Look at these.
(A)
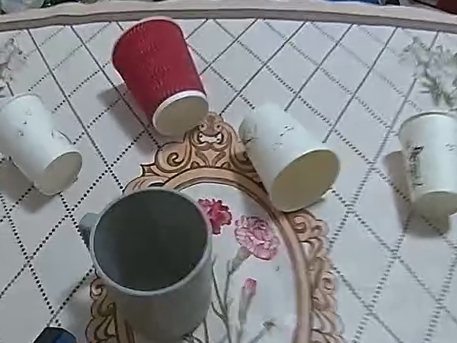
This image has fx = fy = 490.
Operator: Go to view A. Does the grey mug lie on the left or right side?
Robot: Left
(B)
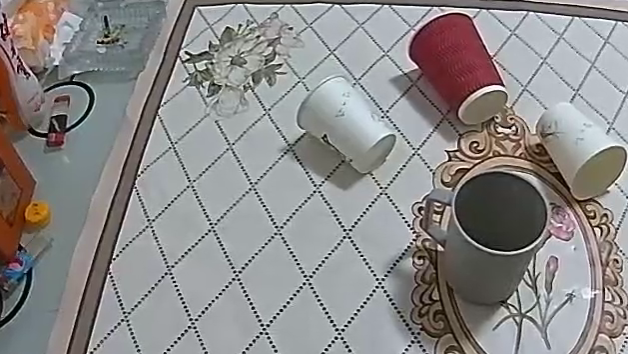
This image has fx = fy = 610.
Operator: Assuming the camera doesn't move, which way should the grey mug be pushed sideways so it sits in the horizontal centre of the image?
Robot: Left
